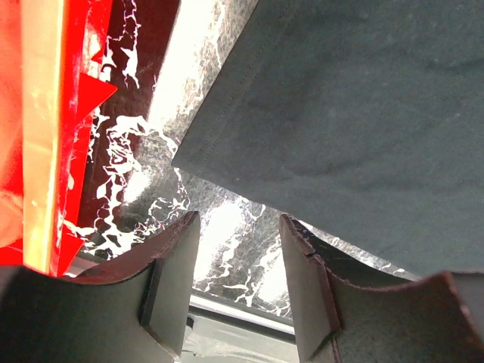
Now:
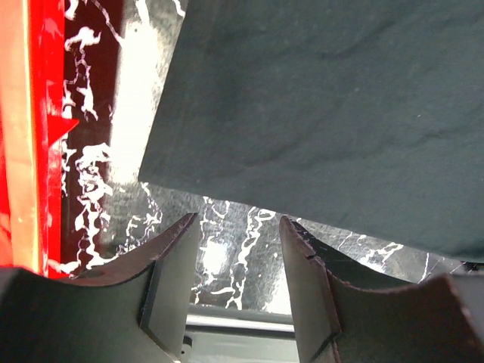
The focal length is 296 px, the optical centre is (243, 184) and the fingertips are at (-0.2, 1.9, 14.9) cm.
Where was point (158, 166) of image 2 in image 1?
[196, 154]
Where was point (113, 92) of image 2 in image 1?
[162, 59]
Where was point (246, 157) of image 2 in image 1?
[299, 164]
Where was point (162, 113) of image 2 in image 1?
[214, 97]
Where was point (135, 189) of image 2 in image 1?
[166, 171]
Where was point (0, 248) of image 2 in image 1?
[12, 219]
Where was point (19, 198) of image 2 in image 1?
[34, 181]
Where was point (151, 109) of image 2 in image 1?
[202, 88]
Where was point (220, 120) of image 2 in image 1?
[280, 117]
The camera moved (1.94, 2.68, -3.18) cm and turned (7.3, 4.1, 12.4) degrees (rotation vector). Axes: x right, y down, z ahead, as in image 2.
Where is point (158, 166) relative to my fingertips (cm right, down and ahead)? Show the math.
In image 1: (196, 154)
Lens distortion: small
Corrected for the turn = (196, 154) rotated by (-7.3, -4.1, -12.4) degrees = (173, 205)
Shift in y = 205 − 166 = 39 px
Pixels from centre = 205 − 184 = 21 px
Depth = (focal length × move down − pixels from centre × move ahead) ÷ shift = (296 × 2.68 − 21 × (-3.18)) ÷ 39 = (793.28 − (-66.78)) ÷ 39 = 860.06 ÷ 39 = 22.1 cm
Right of the camera = (x − centre x) × depth ÷ focal length = (158 − 243) × 22.1 ÷ 296 = -6.3 cm
Down from the camera = (y − centre y) × depth ÷ focal length = (166 − 184) × 22.1 ÷ 296 = -1.3 cm
From the fingertips = (right, down, depth) − fingertips = (-6.3, -1.3, 22.1) − (-0.2, 1.9, 14.9) = (-6.1, -3.2, 7.2) cm
Between the fingers? no
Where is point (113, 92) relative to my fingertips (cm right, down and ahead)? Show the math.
In image 1: (162, 59)
Lens distortion: small
Corrected for the turn = (162, 59) rotated by (-7.3, -4.1, -12.4) degrees = (122, 120)
Shift in y = 120 − 92 = 28 px
Pixels from centre = 120 − 184 = -64 px
Depth = (focal length × move down − pixels from centre × move ahead) ÷ shift = (296 × 2.68 − (-64) × (-3.18)) ÷ 28 = (793.28 − 203.52) ÷ 28 = 589.76 ÷ 28 = 21.1 cm
Right of the camera = (x − centre x) × depth ÷ focal length = (113 − 243) × 21.1 ÷ 296 = -9.3 cm
Down from the camera = (y − centre y) × depth ÷ focal length = (92 − 184) × 21.1 ÷ 296 = -6.6 cm
From the fingertips = (right, down, depth) − fingertips = (-9.3, -6.6, 21.1) − (-0.2, 1.9, 14.9) = (-9.1, -8.5, 6.2) cm
Between the fingers? no
